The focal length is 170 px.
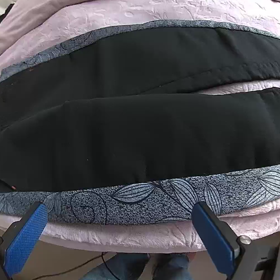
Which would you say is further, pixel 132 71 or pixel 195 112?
pixel 132 71

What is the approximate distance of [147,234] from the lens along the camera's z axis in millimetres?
168

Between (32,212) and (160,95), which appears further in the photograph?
(160,95)

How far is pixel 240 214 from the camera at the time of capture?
147mm

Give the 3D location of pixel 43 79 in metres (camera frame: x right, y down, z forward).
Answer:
(-0.189, -0.128, 0.290)

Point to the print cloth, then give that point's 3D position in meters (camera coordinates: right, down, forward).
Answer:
[151,198], at (0.012, 0.059, 0.168)

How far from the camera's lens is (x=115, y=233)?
6.89 inches

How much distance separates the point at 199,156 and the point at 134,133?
74 millimetres

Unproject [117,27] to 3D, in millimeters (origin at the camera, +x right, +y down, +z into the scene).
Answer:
(-34, -208, 264)

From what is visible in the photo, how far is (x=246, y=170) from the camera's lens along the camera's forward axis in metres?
0.156

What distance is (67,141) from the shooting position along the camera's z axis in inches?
8.30

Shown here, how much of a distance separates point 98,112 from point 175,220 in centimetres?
15.2

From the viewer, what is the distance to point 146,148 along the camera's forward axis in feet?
0.606

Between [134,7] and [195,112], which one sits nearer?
[195,112]

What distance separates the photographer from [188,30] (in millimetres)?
249

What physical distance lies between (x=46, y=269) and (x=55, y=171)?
1.023 metres

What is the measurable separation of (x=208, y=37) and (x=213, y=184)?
0.784 ft

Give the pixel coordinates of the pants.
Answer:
[137, 137]

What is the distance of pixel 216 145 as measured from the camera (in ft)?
0.564
